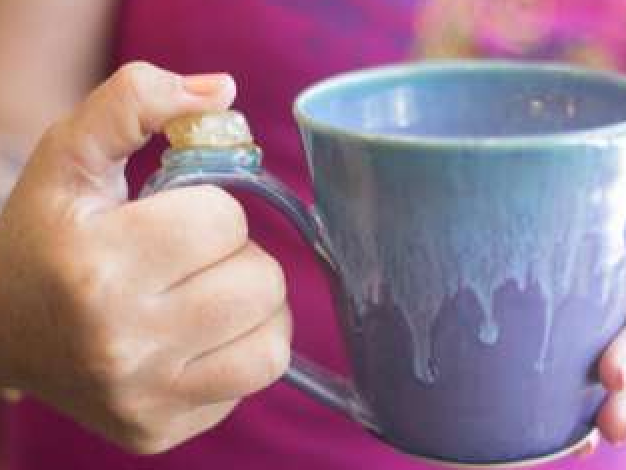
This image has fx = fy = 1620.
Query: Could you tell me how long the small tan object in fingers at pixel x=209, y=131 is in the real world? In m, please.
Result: The longest visible dimension of the small tan object in fingers at pixel x=209, y=131 is 0.021 metres.
